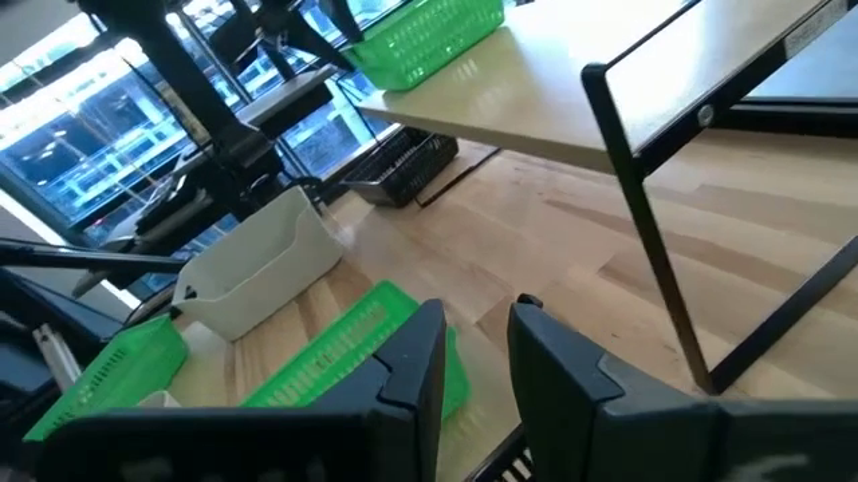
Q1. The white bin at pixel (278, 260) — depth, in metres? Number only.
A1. 0.519

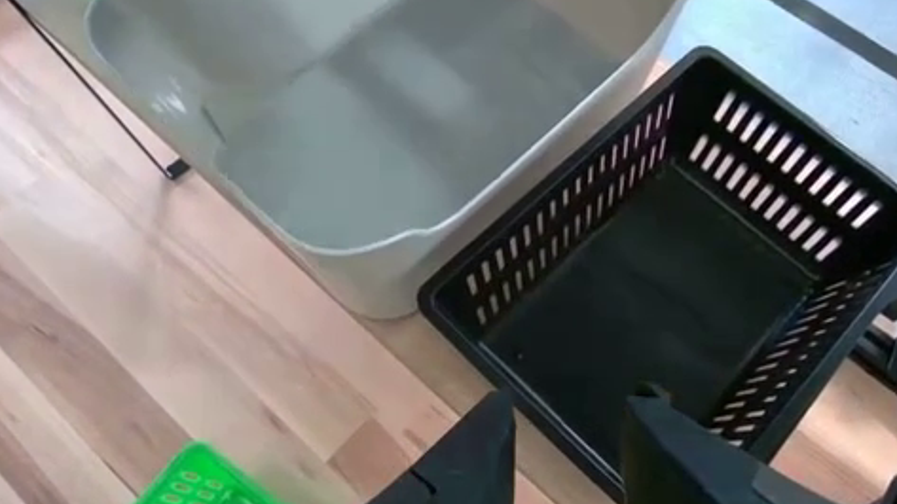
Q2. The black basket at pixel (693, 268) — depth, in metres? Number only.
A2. 0.257

